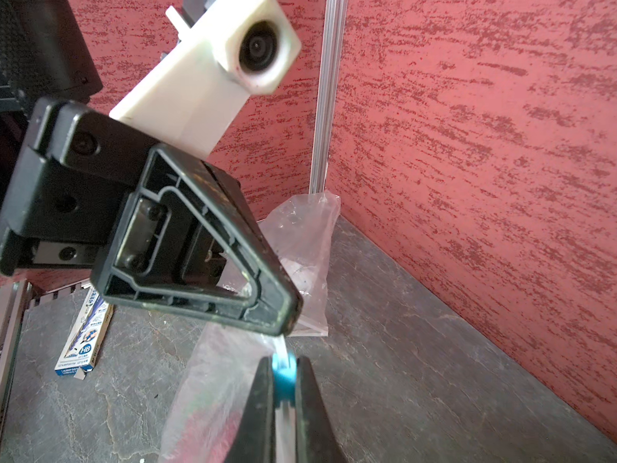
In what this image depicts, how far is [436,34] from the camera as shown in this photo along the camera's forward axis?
1.408 feet

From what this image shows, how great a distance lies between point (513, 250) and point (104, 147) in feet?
1.735

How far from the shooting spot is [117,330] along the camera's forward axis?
437 millimetres

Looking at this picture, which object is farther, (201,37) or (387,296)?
(387,296)

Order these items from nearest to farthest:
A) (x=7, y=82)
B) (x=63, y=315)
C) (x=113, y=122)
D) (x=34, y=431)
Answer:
(x=113, y=122) < (x=7, y=82) < (x=34, y=431) < (x=63, y=315)

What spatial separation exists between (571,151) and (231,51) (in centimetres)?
43.1

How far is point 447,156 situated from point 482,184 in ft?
0.236

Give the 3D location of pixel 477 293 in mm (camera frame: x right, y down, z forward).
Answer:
(309, 105, 509)

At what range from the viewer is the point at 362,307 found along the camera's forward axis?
1.735 ft

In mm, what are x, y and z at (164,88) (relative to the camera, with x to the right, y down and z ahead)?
(-62, -57, 104)

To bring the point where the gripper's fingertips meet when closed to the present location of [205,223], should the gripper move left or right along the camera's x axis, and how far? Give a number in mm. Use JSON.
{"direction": "left", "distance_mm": 31}

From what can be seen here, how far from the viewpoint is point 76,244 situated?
0.101 metres

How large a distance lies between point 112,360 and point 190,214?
44.4cm

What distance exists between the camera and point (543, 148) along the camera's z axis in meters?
0.368

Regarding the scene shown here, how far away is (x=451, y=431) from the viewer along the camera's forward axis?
38.8cm

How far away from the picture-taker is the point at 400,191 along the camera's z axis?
58.3cm

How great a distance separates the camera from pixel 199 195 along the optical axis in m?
0.095

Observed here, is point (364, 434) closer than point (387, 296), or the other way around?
point (364, 434)

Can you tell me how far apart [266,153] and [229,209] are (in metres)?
0.598

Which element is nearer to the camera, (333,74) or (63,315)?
(63,315)

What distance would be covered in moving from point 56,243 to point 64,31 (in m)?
0.102

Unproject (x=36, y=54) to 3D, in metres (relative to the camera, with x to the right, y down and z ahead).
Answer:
(-0.129, -0.078, 0.110)

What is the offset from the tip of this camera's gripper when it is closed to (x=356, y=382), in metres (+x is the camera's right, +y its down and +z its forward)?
(0.082, 0.172, 0.326)

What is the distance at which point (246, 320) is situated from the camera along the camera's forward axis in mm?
91

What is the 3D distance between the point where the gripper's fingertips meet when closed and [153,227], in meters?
0.078

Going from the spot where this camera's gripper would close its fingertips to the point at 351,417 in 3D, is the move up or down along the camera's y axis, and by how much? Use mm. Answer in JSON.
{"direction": "down", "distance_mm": 200}

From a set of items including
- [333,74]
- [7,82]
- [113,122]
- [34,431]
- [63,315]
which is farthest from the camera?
[333,74]
